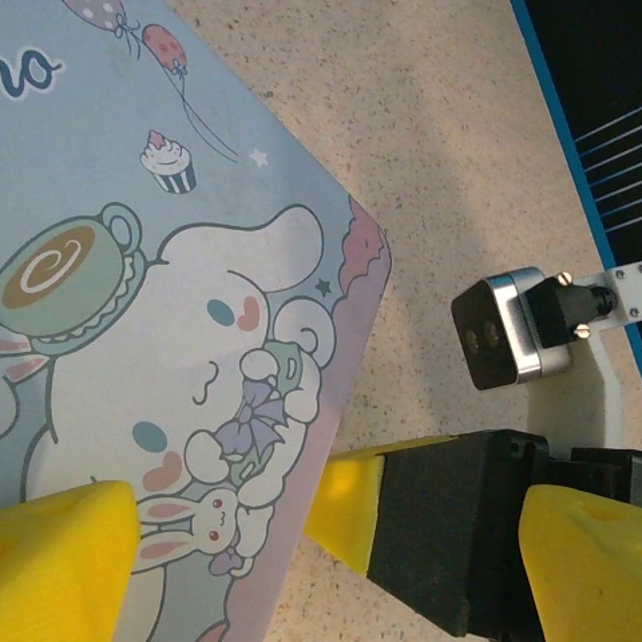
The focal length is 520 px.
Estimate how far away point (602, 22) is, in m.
0.570
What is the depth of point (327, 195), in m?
0.163
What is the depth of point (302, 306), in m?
0.145
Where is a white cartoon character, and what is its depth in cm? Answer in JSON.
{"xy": [178, 384], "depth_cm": 11.6}
